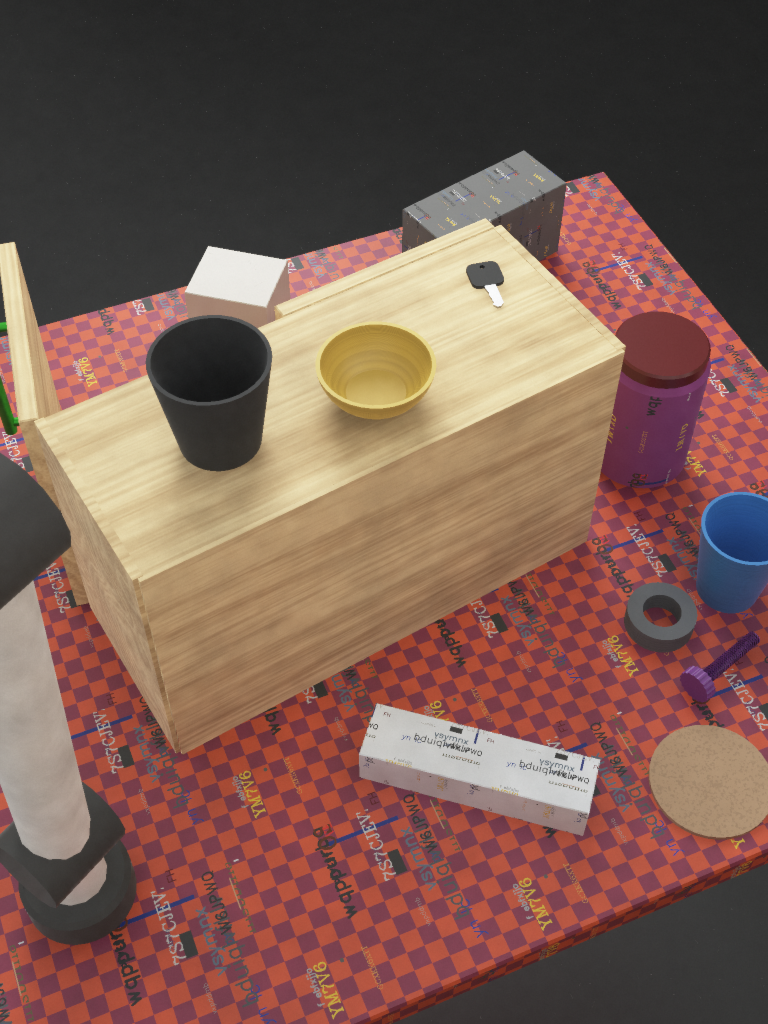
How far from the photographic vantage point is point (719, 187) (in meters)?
2.916

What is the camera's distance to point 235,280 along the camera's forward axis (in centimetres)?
130.5

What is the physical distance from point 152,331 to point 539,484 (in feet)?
1.561

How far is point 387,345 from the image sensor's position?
97.5cm

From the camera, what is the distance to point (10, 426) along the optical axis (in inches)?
46.42

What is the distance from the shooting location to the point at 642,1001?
1841 mm

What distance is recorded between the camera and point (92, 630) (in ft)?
3.683

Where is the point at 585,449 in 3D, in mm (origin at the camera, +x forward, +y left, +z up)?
(1066, -160, 50)

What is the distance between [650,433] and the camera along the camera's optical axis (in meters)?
1.152

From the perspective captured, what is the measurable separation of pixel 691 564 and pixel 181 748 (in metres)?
0.462

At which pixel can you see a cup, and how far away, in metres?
[740,540], 1.139 metres

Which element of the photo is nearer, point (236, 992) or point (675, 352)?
point (236, 992)

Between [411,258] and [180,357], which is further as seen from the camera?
[411,258]

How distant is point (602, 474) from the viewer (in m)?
1.227

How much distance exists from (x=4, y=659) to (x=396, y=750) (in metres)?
0.423

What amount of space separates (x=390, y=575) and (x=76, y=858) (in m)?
0.312

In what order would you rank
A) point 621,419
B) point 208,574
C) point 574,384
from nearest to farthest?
point 208,574 → point 574,384 → point 621,419

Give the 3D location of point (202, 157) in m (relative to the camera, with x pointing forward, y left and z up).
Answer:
(2.977, 0.402, 0.784)
